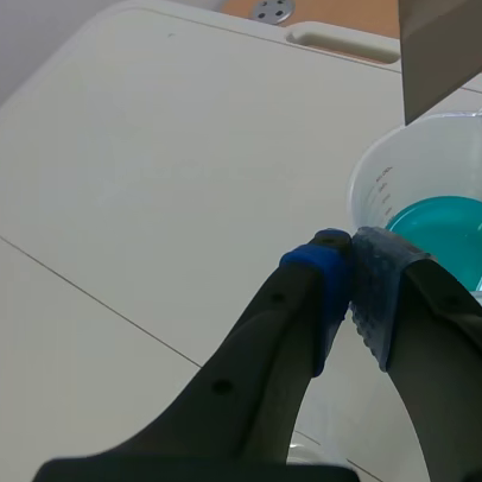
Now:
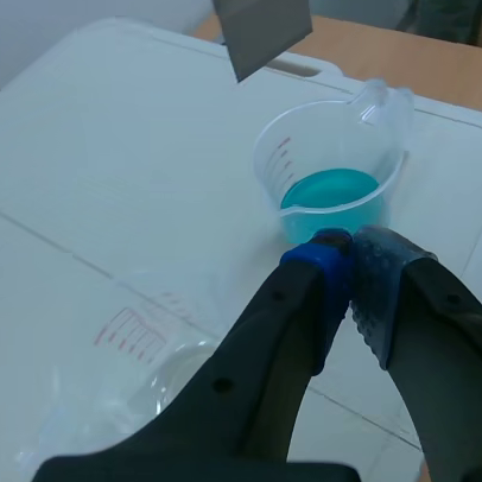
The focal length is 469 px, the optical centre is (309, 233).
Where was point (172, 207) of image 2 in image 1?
[229, 243]
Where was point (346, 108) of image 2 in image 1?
[474, 123]
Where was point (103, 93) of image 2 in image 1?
[136, 91]
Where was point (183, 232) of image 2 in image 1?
[245, 278]
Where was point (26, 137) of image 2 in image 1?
[49, 149]
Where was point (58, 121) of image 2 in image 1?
[85, 129]
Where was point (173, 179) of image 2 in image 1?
[228, 206]
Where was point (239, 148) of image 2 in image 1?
[307, 163]
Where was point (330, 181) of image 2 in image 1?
[438, 214]
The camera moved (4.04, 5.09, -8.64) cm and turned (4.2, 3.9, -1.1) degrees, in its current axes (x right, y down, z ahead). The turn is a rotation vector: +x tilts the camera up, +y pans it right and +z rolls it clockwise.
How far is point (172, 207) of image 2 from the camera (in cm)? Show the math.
Same point in image 1: (229, 243)
Lens distortion: small
With the camera's turn undone = (229, 243) rotated by (-4.2, -3.9, 1.1) degrees = (195, 276)
Parallax in y = 276 - 207 = 69 px
Pixels from centre = 276 - 233 = 43 px
Depth = (focal length * move down - pixels from centre * move ahead) / parallax = (469 * 5.09 - 43 * (-8.64)) / 69 = (2387.21 - (-371.52)) / 69 = 2758.73 / 69 = 40.0 cm
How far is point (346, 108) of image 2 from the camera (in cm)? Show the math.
Same point in image 1: (474, 123)
Lens distortion: small
With the camera's turn undone = (474, 123) rotated by (-4.2, -3.9, 1.1) degrees = (439, 163)
Parallax in x = 439 - 346 = 93 px
Pixels from centre = 439 - 309 = 130 px
Depth = (focal length * move right - pixels from centre * move ahead) / parallax = (469 * 4.04 - 130 * (-8.64)) / 93 = (1894.76 - (-1123.2)) / 93 = 3017.96 / 93 = 32.5 cm
